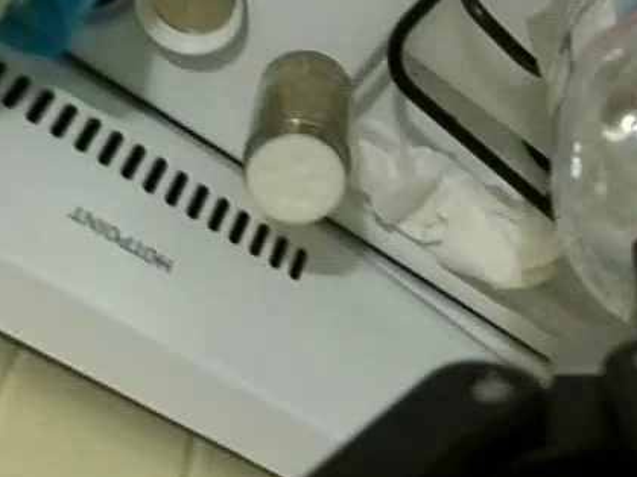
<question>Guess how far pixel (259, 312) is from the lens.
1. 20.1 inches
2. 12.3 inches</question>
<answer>1. 20.1 inches</answer>
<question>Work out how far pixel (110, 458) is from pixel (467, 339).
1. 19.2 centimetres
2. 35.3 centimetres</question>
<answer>1. 19.2 centimetres</answer>
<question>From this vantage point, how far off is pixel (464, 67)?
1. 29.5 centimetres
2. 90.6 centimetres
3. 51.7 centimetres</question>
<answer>3. 51.7 centimetres</answer>
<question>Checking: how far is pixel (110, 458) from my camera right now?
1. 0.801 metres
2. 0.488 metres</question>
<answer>2. 0.488 metres</answer>
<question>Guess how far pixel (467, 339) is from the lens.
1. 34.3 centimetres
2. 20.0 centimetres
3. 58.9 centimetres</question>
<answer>3. 58.9 centimetres</answer>
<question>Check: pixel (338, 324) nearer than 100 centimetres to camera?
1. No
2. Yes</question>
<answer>2. Yes</answer>
